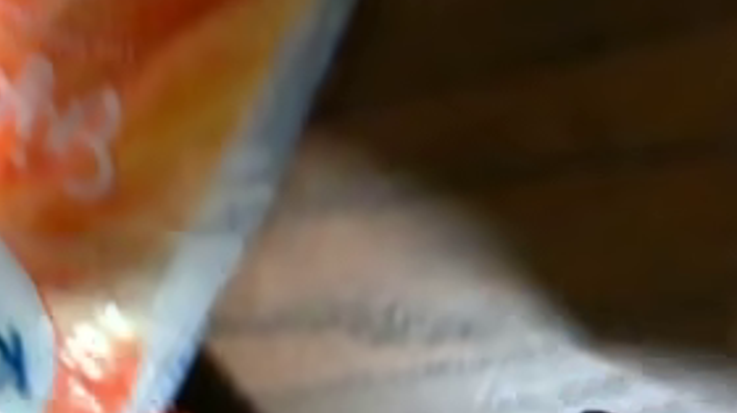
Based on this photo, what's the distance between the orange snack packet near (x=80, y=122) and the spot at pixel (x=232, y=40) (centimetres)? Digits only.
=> 2.0
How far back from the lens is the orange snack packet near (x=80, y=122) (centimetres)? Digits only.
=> 9.4
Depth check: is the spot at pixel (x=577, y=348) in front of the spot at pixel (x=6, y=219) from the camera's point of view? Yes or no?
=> no
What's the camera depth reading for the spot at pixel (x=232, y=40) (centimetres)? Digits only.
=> 9.2
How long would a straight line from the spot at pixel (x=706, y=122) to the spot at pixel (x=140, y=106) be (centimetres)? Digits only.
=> 6.6
